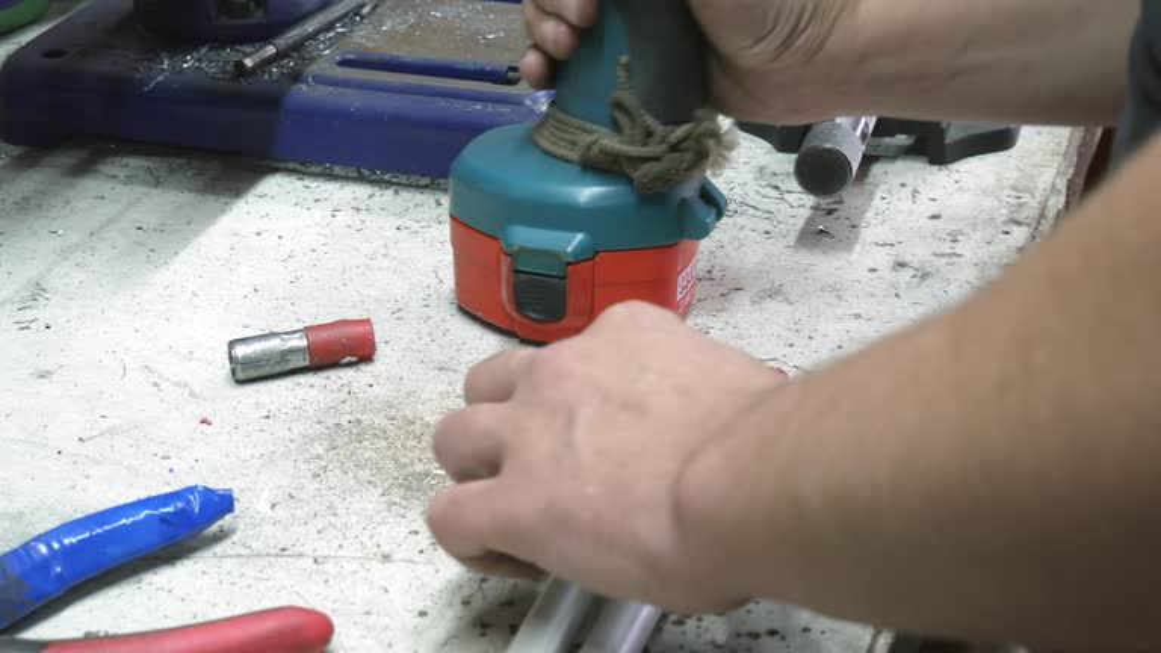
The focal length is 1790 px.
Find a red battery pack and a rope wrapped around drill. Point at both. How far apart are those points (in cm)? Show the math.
Red battery pack: at (581, 283), depth ≈ 73.4 cm
Rope wrapped around drill: at (638, 141), depth ≈ 71.7 cm
Offset across the image ≈ 6.1 cm
Depth offset = 73.4 - 71.7 = 1.7 cm
Distance = √(offset across the image² + depth offset²) = √(6.1² + 1.7²) = 6.3 cm
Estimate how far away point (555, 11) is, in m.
0.722
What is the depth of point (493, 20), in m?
0.946
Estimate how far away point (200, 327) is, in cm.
76.4
